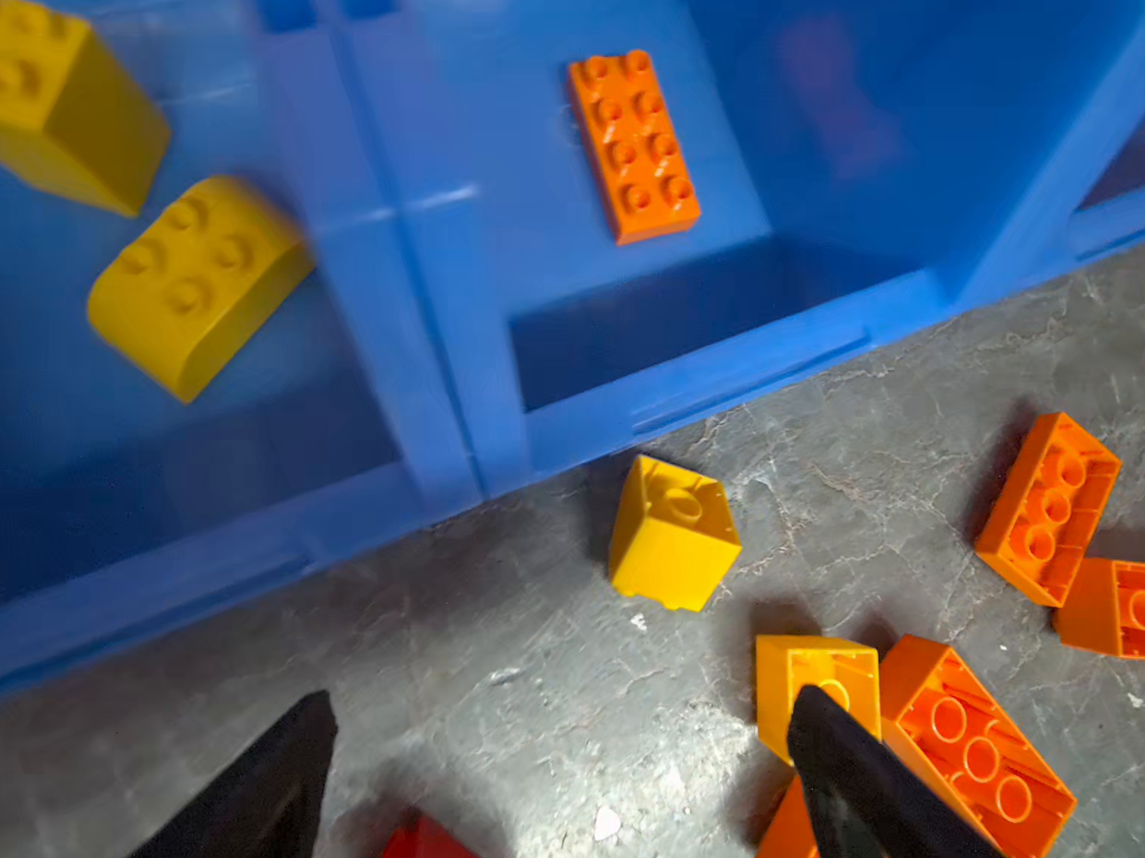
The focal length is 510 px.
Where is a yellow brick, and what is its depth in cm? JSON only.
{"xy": [674, 535], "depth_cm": 15.0}
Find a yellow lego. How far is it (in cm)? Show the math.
Location: (197, 283)
Opposite edges: (128, 358), (268, 204)
Apparent span = sqrt((268 - 128)^2 + (358 - 204)^2) = 208 px
Physical span ≈ 5.8 cm
Depth = focal length * physical span / apparent span = 510 * 5.8 / 208 = 14.2 cm
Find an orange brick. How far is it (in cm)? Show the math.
Location: (629, 134)
Opposite edges: (602, 56), (662, 234)
Apparent span = sqrt((662 - 602)^2 + (234 - 56)^2) = 188 px
Physical span ≈ 6.5 cm
Depth = focal length * physical span / apparent span = 510 * 6.5 / 188 = 17.6 cm
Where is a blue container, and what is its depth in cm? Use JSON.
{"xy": [72, 513], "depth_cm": 14.8}
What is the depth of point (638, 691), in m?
0.17
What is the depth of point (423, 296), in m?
0.07
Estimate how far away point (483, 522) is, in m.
0.17
